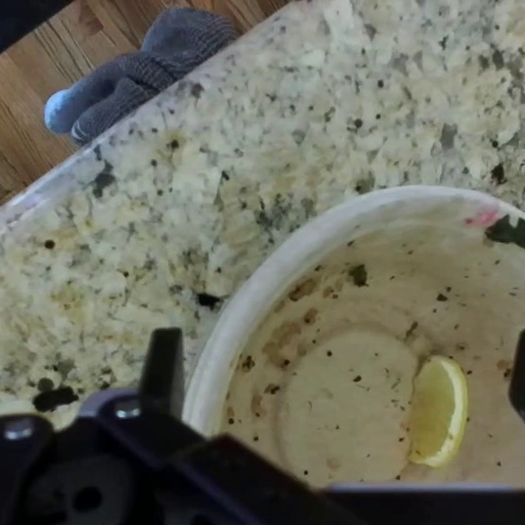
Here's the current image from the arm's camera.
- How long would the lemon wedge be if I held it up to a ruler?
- 5.4 cm
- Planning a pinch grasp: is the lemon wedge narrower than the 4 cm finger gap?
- Yes
